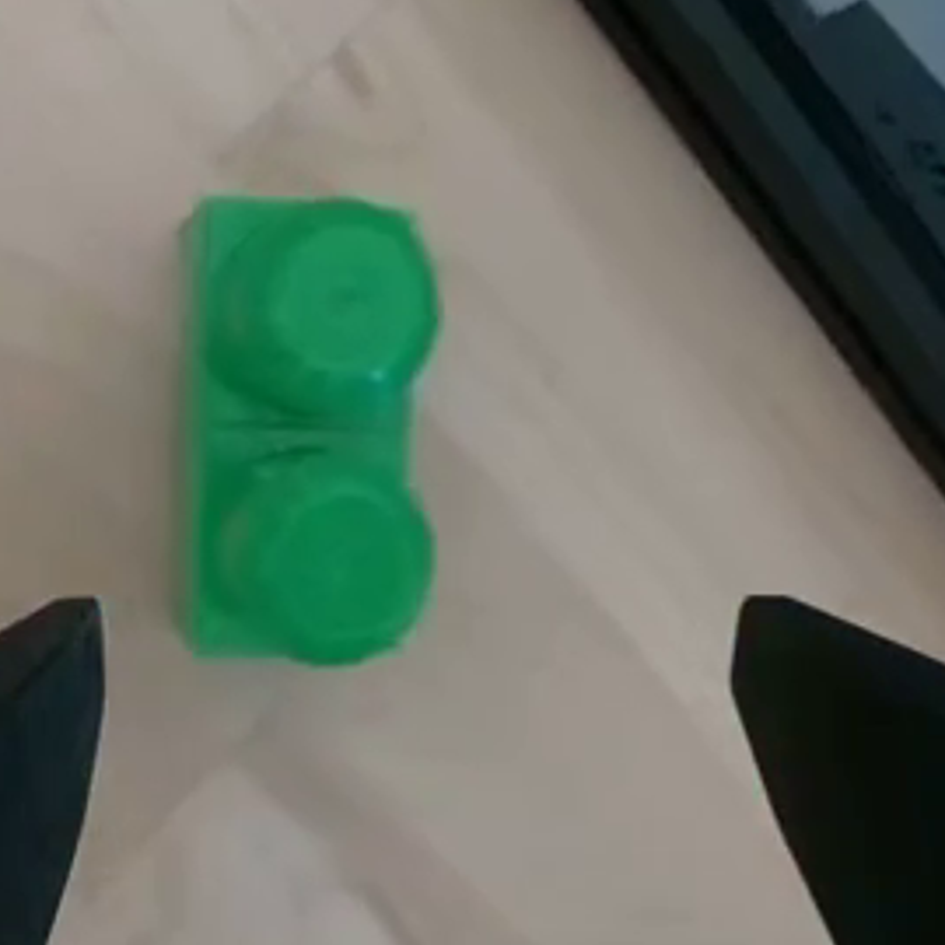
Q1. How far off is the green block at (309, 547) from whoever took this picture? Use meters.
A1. Approximately 0.137 meters.

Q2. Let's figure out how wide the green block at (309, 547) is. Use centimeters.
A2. Approximately 3.0 centimeters.

